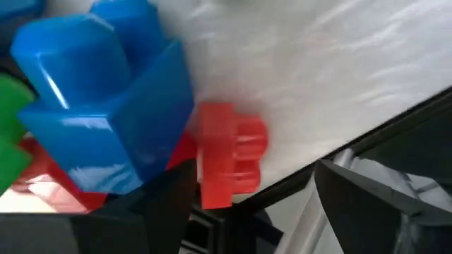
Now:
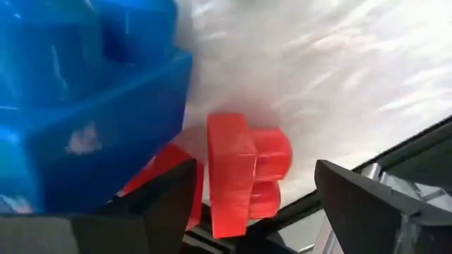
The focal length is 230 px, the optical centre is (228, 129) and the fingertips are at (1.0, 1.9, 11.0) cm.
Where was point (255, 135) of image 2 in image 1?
[239, 121]
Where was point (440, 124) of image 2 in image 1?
[403, 114]
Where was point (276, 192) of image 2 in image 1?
[256, 170]
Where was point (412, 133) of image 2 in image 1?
[379, 122]
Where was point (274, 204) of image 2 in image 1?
[255, 181]
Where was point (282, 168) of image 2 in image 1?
[260, 150]
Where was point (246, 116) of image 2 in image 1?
[233, 104]
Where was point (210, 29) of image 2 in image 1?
[201, 30]
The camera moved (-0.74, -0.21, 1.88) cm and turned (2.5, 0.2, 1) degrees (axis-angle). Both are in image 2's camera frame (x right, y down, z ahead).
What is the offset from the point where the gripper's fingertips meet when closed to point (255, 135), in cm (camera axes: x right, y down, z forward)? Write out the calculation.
In image 1: (239, 121)
Lens distortion: small
Without the rotation = (239, 121) rotated by (-2.5, -0.2, -1) degrees = (238, 131)
Parallax in x = 238 - 255 = -17 px
Pixels from centre = 238 - 228 = 10 px
Depth = (focal length · move right - pixels from centre · move ahead) / parallax = (230 · (-0.74) - 10 · 1.88) / (-17) = (-170.2 - 18.8) / (-17) = -189 / (-17) = 11.1 cm
Right of the camera = (x - centre x) · depth / focal length = (255 - 228) · 11.1 / 230 = 1.3 cm
Down from the camera = (y - centre y) · depth / focal length = (135 - 129) · 11.1 / 230 = 0.3 cm
Offset = (right, down, depth) - fingertips = (1.3, 0.3, 11.1) - (1.0, 1.9, 11.0) = (0.3, -1.6, 0.1) cm
Between the fingers? maybe
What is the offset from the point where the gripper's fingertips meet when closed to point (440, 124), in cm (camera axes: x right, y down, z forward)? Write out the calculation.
In image 1: (403, 114)
Lens distortion: small
Without the rotation = (403, 114) rotated by (-2.5, -0.2, -1) degrees = (401, 121)
Parallax in x = 401 - 440 = -39 px
Pixels from centre = 401 - 228 = 173 px
Depth = (focal length · move right - pixels from centre · move ahead) / parallax = (230 · (-0.74) - 173 · 1.88) / (-39) = (-170.2 - 325.24) / (-39) = -495.44 / (-39) = 12.7 cm
Right of the camera ≈ 11.9 cm
Down from the camera ≈ -0.3 cm
Offset = (right, down, depth) - fingertips = (11.9, -0.3, 12.7) - (1.0, 1.9, 11.0) = (10.9, -2.2, 1.7) cm
Between the fingers? no
